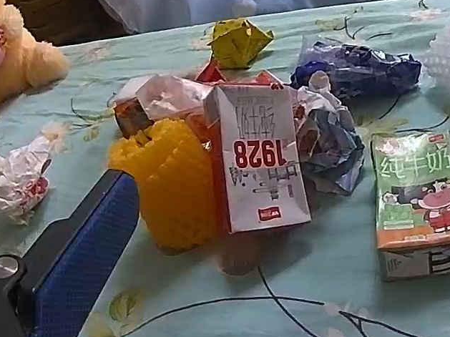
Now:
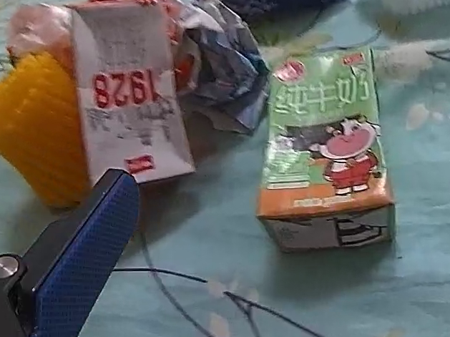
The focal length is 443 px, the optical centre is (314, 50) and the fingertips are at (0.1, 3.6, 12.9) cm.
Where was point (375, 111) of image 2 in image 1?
out of view
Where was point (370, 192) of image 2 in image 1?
out of view
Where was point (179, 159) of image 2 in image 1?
[300, 210]
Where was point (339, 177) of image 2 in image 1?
[436, 221]
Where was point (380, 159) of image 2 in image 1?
out of view
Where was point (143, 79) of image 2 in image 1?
[273, 147]
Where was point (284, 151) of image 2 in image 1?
[391, 203]
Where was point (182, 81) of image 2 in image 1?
[304, 151]
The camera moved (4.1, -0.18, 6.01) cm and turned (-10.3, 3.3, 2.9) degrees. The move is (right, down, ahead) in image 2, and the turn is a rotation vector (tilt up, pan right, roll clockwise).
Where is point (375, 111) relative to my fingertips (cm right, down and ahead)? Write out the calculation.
Match in image 1: out of view, so can't triangulate
Depth ≈ 16.7 cm
Right of the camera = (x − centre x) × depth ÷ focal length = (375 − 314) × 16.7 ÷ 443 = 2.3 cm
Down from the camera = (y − centre y) × depth ÷ focal length = (111 − 50) × 16.7 ÷ 443 = 2.3 cm
From the fingertips = (right, down, depth) − fingertips = (2.3, 2.3, 16.7) − (0.1, 3.6, 12.9) = (2.2, -1.3, 3.8) cm
If I closed now, would that point be between the fingertips? no
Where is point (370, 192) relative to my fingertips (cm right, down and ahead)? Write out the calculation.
Match in image 1: out of view, so can't triangulate
Depth ≈ 13.9 cm
Right of the camera ≈ 1.8 cm
Down from the camera ≈ 4.6 cm
From the fingertips = (right, down, depth) − fingertips = (1.8, 4.6, 13.9) − (0.1, 3.6, 12.9) = (1.7, 1.0, 1.0) cm
If I closed now, would that point be between the fingertips? maybe
